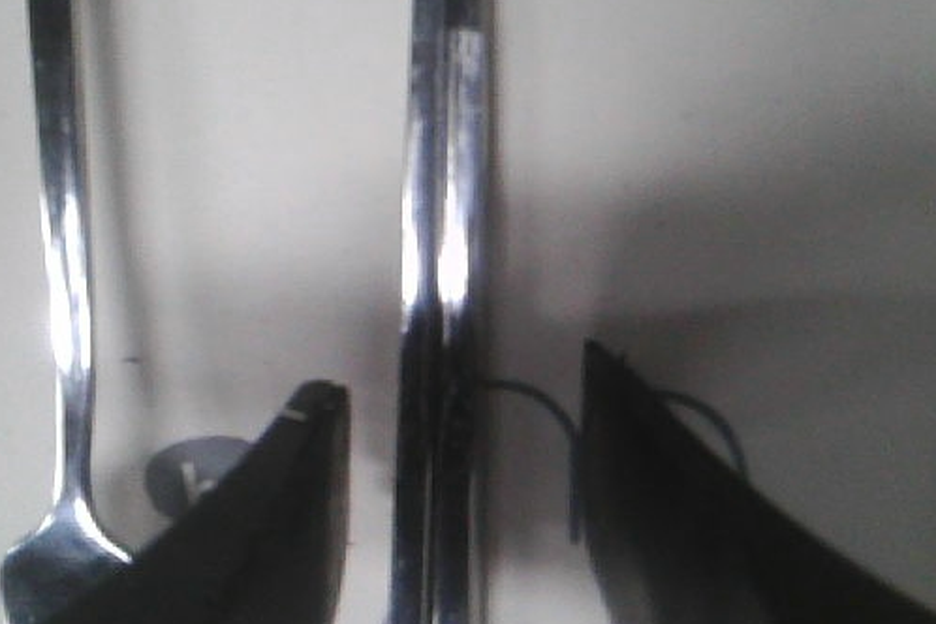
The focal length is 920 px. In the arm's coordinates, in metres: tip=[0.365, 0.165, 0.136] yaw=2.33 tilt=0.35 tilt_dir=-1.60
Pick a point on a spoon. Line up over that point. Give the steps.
Spoon: pixel (68, 553)
Where the gripper would land: (502, 406)
Offset right in the image ≈ -0.058 m
Offset up in the image ≈ -0.018 m
Image right, in the arm's axes = (cos(yaw), sin(yaw)) = (cos(2.33), sin(2.33)) = (-0.688, 0.725)
Image up, in the arm's axes = (-sin(yaw), cos(yaw)) = (-0.725, -0.688)
Move = offset right * image right + offset up * image up = -0.058 * (-0.688, 0.725) + (-0.018) * (-0.725, -0.688) = (0.053, -0.030) m
Goal = tip + move = (0.365, 0.165) + (0.053, -0.030) = (0.418, 0.135) m
Distance to move = sqrt(0.053^2 + (-0.030)^2) = 0.061 m
Lined up before moving (within 0.02 m)? 0.061 >= 0.02, so no
